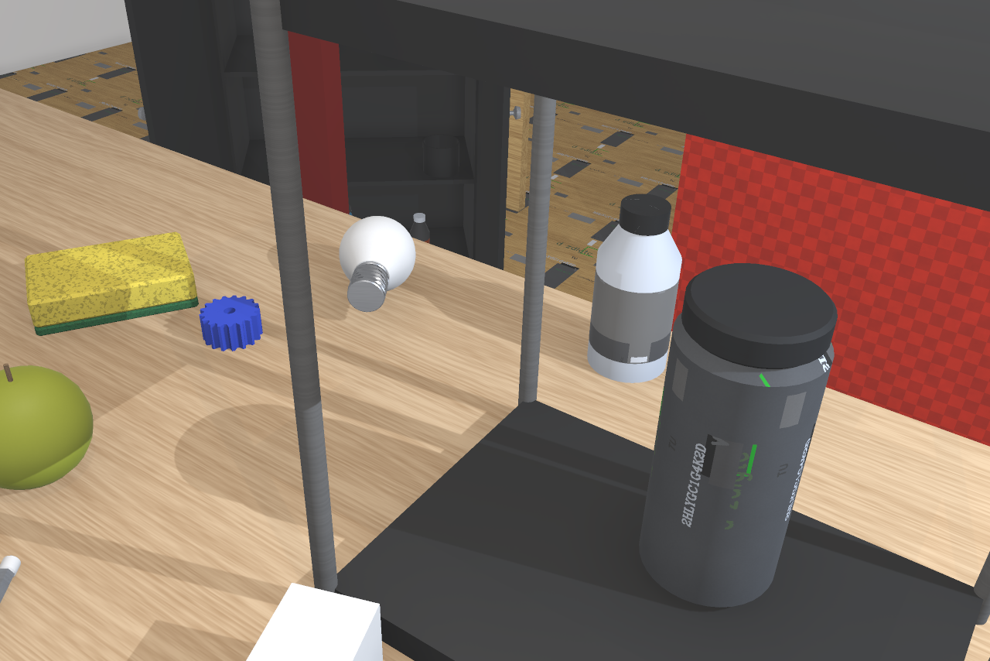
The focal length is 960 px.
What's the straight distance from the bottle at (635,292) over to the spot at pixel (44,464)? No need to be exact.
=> Around 34 cm.
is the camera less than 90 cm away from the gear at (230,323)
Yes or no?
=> Yes.
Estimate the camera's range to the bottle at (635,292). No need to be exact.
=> Around 58 cm.
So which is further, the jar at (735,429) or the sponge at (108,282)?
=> The sponge.
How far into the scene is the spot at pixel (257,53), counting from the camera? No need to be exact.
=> Around 31 cm.
